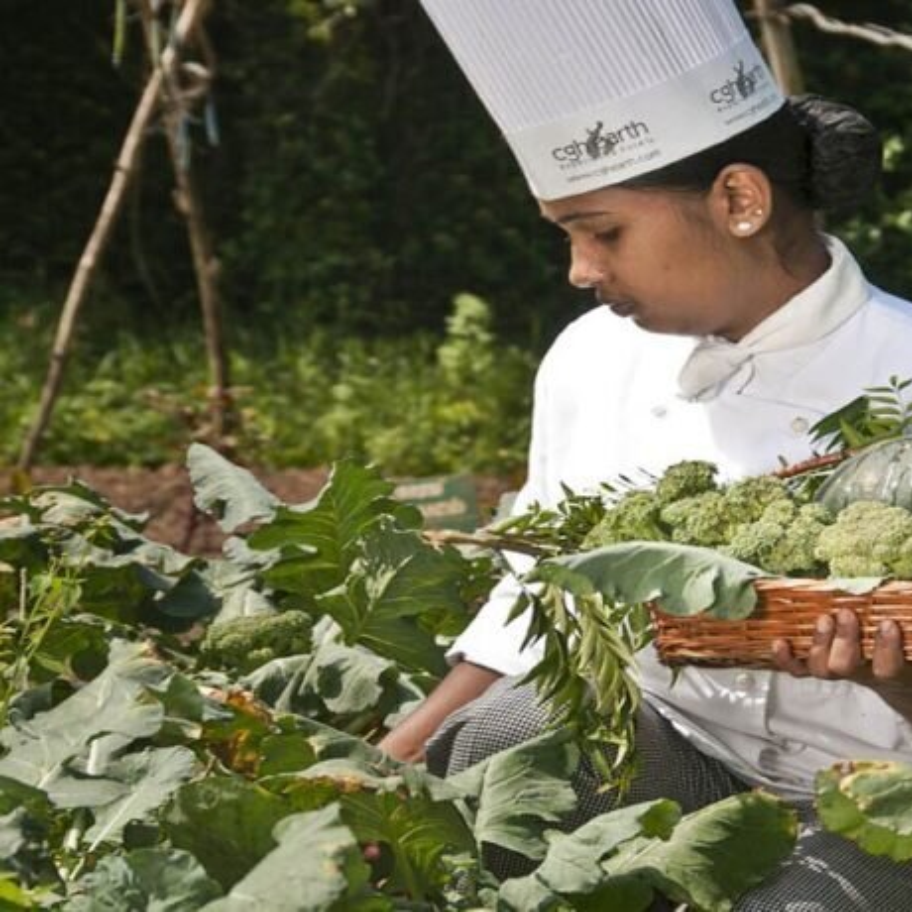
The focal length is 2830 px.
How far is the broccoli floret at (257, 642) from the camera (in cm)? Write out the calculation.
Opposite edges: (202, 658), (314, 622)
True size ≈ 16.6 cm
Size in pixels = √((314 − 202)² + (658 − 622)²) = 118 px
Distance = focal length × true size ÷ size in pixels = 2830 × 16.6 ÷ 118 = 398.1 cm
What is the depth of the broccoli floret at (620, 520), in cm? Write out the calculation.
Opposite edges: (582, 544), (667, 534)
True size ≈ 9.4 cm
Size in pixels = √((667 − 582)² + (544 − 534)²) = 86 px
Distance = focal length × true size ÷ size in pixels = 2830 × 9.4 ÷ 86 = 309.3 cm
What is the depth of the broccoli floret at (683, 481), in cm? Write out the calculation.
Opposite edges: (655, 490), (717, 469)
True size ≈ 7.3 cm
Size in pixels = √((717 − 655)² + (490 − 469)²) = 65 px
Distance = focal length × true size ÷ size in pixels = 2830 × 7.3 ÷ 65 = 317.8 cm
